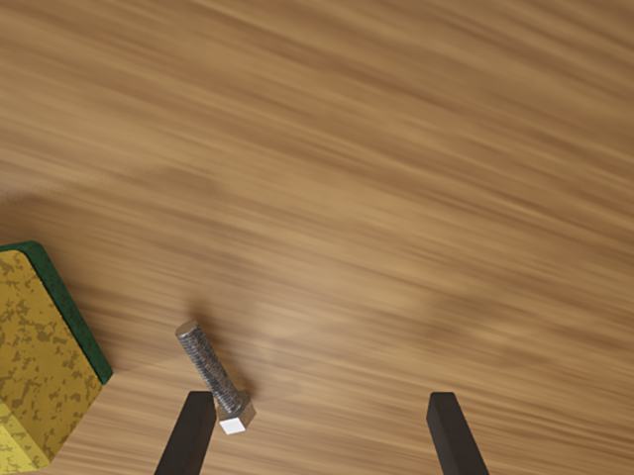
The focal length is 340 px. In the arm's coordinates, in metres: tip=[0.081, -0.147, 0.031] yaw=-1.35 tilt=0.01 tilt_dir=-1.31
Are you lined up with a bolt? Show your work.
Bolt: at (216, 379)
Where the gripper would land: (320, 369)
Offset right in the image ~ -0.037 m
Offset up in the image ~ 0.005 m, after correcting for the viewing angle (in raw pixels, the point is below the landing spot)
Image right, in the arm's axes = (cos(yaw), sin(yaw)) = (cos(-1.35), sin(-1.35)) = (0.219, -0.976)
Image up, in the arm's axes = (-sin(yaw), cos(yaw)) = (0.976, 0.219)
Move = offset right * image right + offset up * image up = -0.037 * (0.219, -0.976) + 0.005 * (0.976, 0.219) = (-0.003, 0.037) m
New position = tip + move = (0.081, -0.147) + (-0.003, 0.037) = (0.078, -0.110) m
Length of the move = sqrt((-0.003)**2 + 0.037**2) = 0.037 m
Lined up (within 0.02 m)? 0.037 >= 0.02, so no
